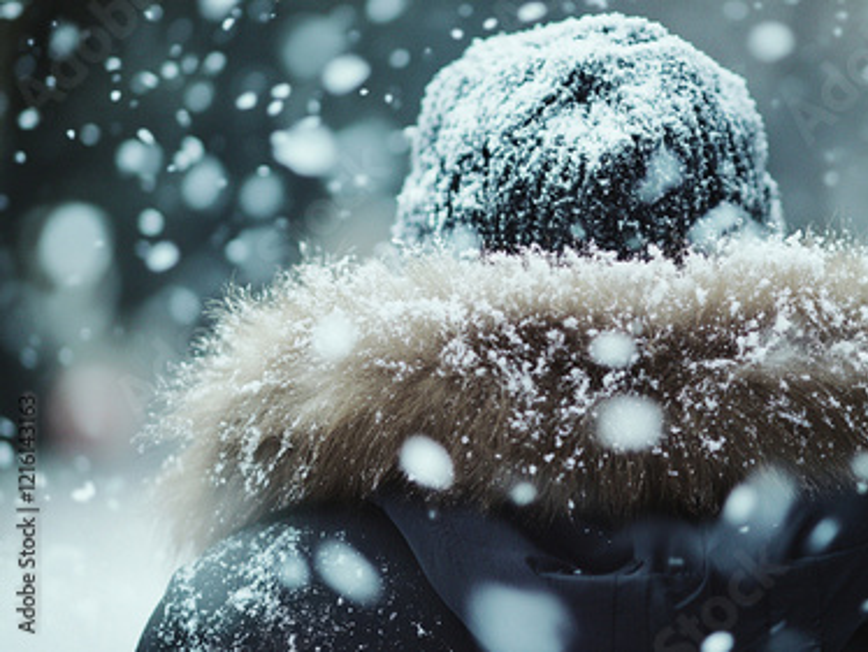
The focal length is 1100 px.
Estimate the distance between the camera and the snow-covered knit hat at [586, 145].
59.4 cm from the camera.
